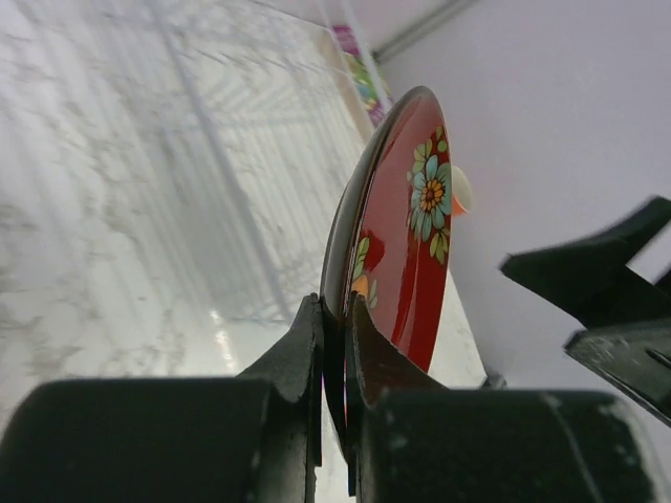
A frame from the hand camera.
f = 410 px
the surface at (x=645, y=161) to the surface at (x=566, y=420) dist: 799 mm
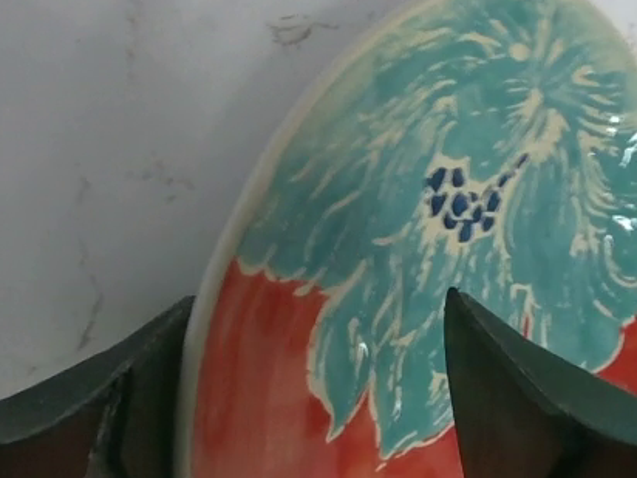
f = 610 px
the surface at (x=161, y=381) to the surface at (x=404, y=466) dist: 102 mm
